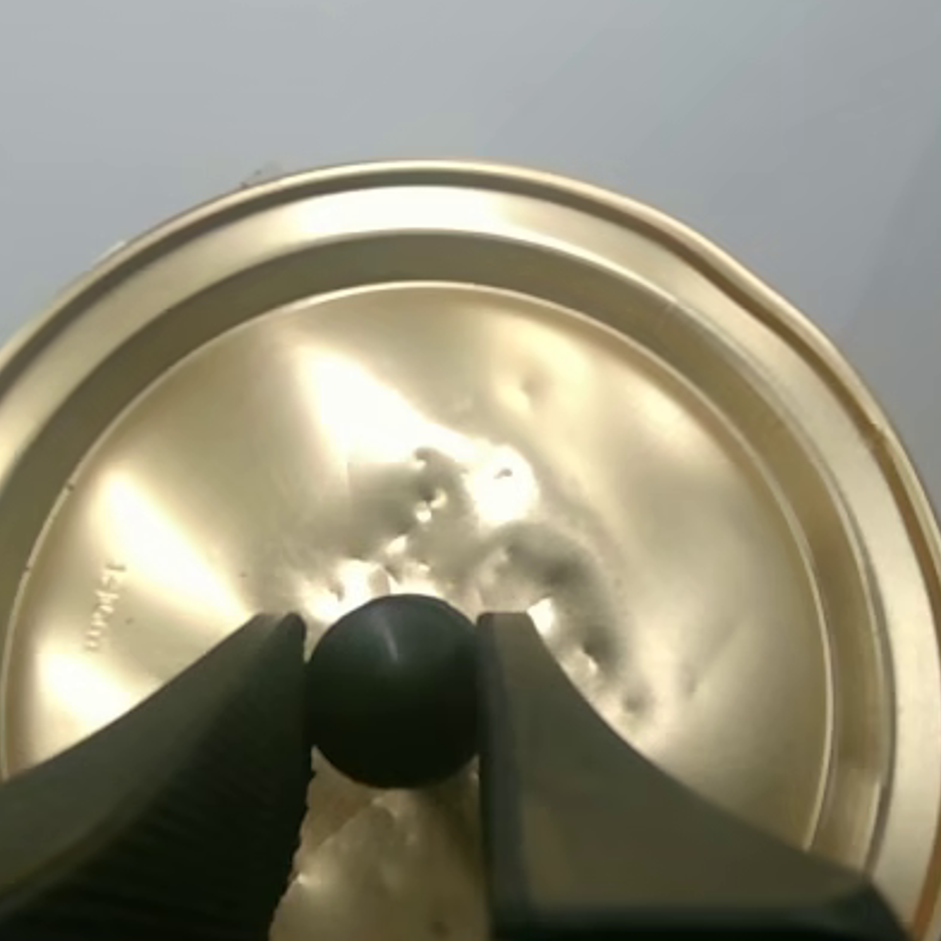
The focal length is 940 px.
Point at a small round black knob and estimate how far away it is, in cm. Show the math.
Position in the image: (391, 669)
Edge pixels: (392, 597), (392, 786)
Size in the image = 786 - 597 = 189 px
Real size ≈ 2.5 cm
Distance = focal length * real size / size in the image = 940 * 2.5 / 189 = 12.4 cm
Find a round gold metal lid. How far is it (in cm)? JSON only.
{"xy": [482, 386], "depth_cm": 15.8}
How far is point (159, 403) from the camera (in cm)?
15.8
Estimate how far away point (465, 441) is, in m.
0.15
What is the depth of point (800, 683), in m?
0.15
